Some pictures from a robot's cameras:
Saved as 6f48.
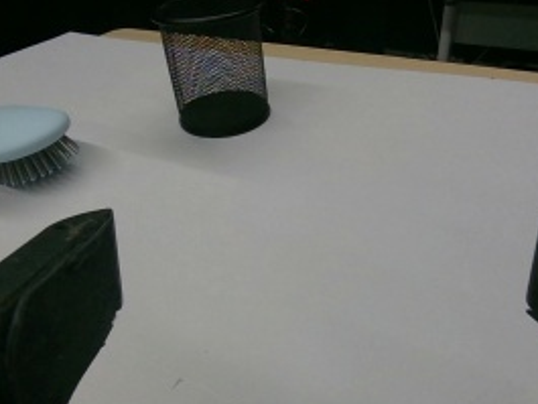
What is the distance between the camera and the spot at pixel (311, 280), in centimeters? Approx. 24.0 cm.
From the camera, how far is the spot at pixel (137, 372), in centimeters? Approx. 20.7 cm.
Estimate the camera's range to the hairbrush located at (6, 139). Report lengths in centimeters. Approx. 31.6 cm.
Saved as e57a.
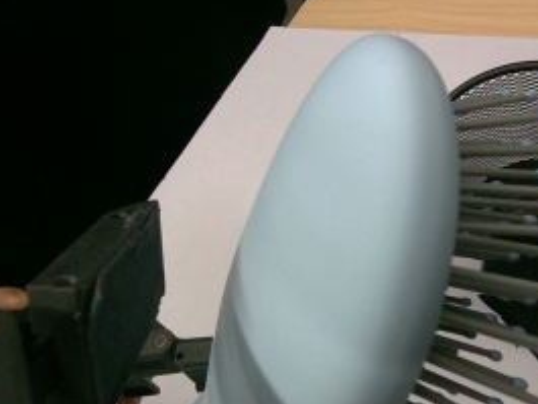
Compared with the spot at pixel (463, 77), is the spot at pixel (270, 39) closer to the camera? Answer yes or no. No.
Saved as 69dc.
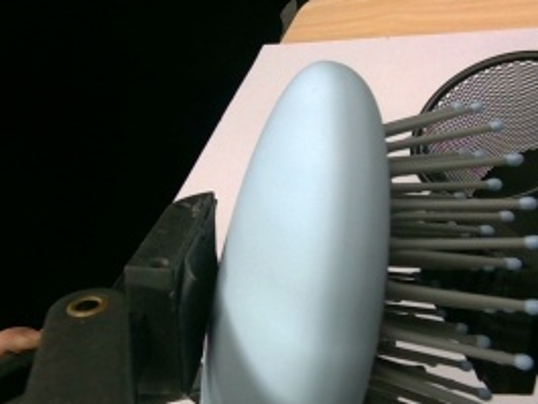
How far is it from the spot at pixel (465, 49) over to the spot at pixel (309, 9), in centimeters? Approx. 28.8 cm.
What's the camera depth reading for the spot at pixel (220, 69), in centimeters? Approx. 132.3 cm.
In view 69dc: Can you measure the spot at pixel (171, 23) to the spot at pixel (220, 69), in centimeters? Approx. 20.7 cm.
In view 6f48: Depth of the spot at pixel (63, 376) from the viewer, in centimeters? Approx. 7.1 cm.
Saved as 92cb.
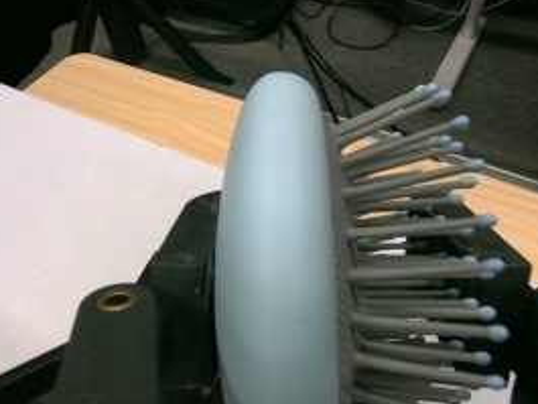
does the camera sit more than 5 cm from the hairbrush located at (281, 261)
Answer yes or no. Yes.
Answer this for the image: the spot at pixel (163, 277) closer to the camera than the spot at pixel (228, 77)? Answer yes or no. Yes.
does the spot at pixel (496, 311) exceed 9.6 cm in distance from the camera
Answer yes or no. No.
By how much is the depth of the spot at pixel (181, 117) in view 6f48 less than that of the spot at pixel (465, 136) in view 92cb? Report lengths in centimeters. 85.9 cm.
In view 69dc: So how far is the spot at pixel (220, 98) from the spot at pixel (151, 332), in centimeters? Approx. 131.8 cm.
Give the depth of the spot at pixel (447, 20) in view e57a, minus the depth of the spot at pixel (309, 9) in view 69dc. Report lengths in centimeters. -16.2 cm.
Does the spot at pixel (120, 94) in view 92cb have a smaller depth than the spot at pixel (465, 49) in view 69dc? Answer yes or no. No.
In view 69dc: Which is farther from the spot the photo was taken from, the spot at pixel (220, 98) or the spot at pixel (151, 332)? The spot at pixel (220, 98).
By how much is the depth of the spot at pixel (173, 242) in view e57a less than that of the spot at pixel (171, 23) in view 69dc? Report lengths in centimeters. 68.8 cm.
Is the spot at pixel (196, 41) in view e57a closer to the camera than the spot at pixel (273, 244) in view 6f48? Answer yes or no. No.
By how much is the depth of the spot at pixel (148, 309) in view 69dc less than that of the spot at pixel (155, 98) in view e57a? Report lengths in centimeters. 105.5 cm.
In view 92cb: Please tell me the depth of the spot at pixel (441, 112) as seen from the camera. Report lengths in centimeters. Approx. 130.9 cm.
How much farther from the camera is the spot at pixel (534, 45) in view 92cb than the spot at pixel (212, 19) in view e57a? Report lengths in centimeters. 22.7 cm.
